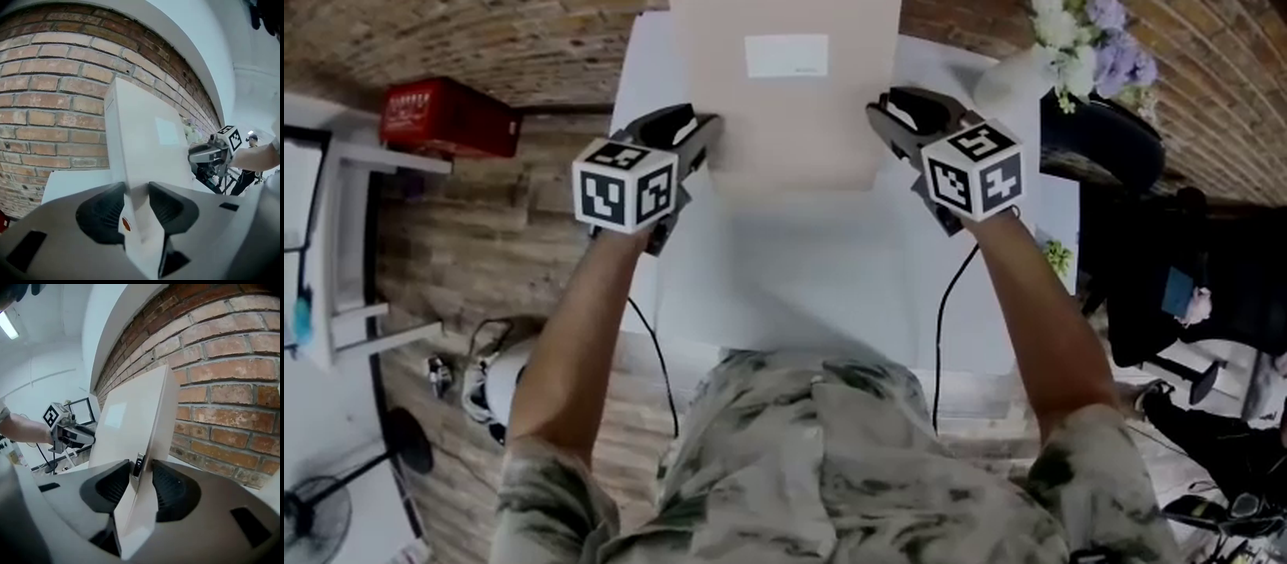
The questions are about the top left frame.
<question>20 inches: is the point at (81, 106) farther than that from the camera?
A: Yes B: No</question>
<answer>B</answer>
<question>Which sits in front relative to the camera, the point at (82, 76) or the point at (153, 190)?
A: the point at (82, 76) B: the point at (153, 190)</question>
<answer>B</answer>
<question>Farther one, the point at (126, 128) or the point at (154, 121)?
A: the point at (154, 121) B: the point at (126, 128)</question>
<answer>A</answer>
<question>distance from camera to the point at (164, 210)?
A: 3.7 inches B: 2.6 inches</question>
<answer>B</answer>
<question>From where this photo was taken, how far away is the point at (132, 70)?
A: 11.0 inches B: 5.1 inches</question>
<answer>A</answer>
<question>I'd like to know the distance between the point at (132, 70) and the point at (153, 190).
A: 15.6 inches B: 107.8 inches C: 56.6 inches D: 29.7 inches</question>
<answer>A</answer>
